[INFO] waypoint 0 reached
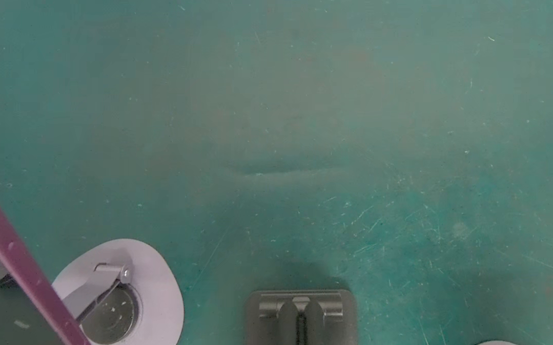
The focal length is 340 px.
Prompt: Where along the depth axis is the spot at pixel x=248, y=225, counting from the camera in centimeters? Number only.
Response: 23.3

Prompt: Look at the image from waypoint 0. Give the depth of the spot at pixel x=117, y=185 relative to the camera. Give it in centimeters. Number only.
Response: 24.6

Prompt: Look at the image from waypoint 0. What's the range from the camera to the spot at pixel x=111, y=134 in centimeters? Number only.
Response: 25.6

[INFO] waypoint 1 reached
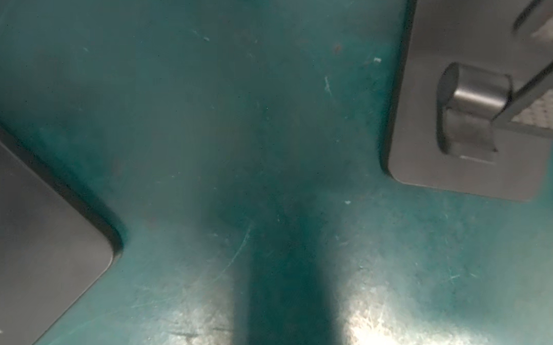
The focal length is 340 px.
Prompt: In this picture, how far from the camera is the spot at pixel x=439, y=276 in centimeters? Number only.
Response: 15.0

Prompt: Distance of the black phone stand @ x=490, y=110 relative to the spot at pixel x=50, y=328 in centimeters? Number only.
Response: 17.5

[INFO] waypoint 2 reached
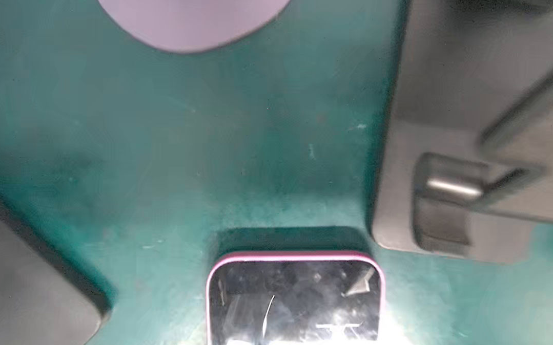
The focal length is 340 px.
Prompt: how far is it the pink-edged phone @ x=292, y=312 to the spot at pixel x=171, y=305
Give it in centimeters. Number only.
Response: 5.1

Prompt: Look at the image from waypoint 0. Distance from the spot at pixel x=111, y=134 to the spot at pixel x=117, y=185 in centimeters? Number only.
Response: 3.5

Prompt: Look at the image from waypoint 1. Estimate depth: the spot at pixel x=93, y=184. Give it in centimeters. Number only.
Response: 14.1

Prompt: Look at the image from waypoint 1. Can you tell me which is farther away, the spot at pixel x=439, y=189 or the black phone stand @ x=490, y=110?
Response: spot at pixel x=439, y=189

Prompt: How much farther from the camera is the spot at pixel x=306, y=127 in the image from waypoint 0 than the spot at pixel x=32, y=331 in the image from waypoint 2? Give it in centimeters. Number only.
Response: 10.9

